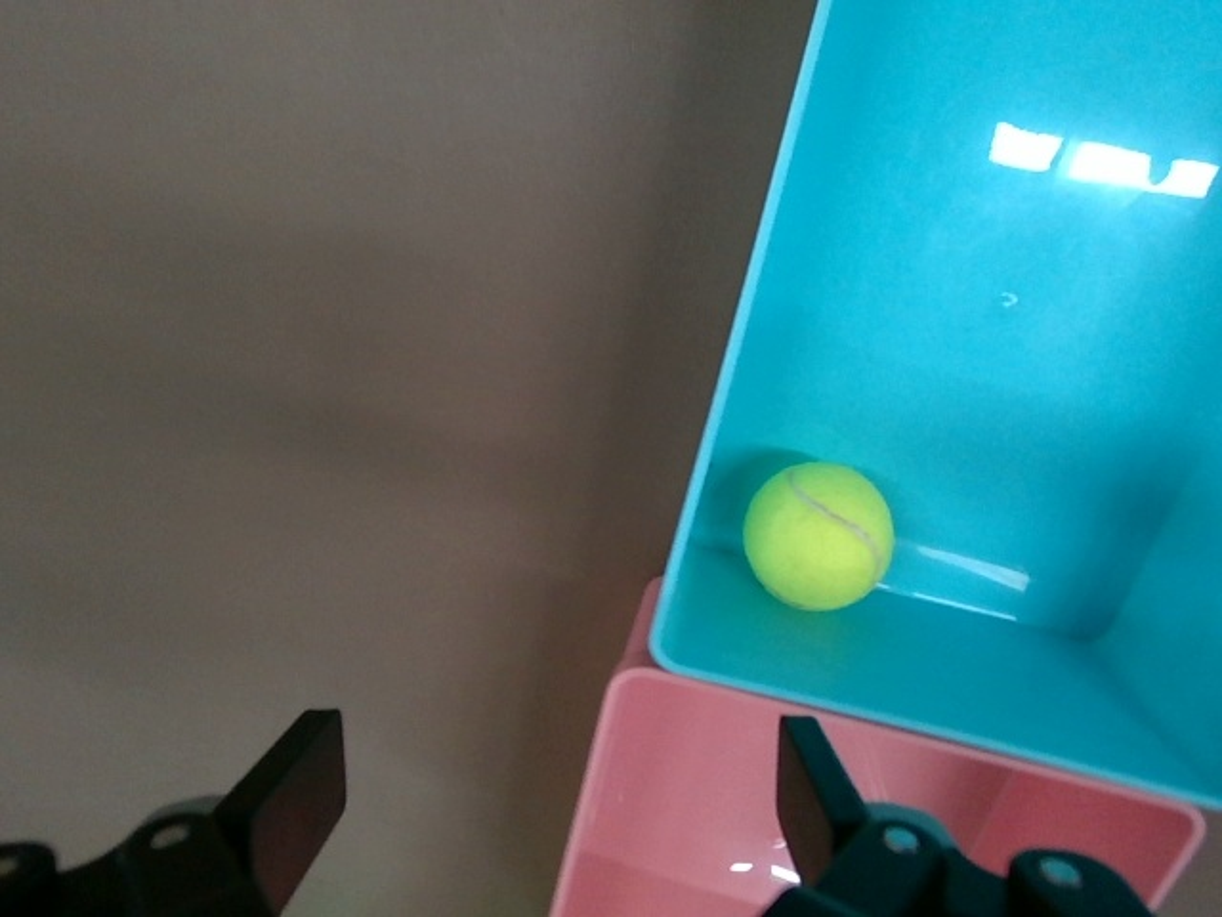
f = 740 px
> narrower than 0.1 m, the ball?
Yep
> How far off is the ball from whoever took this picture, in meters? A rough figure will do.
0.34 m
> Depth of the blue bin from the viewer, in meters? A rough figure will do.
0.36 m
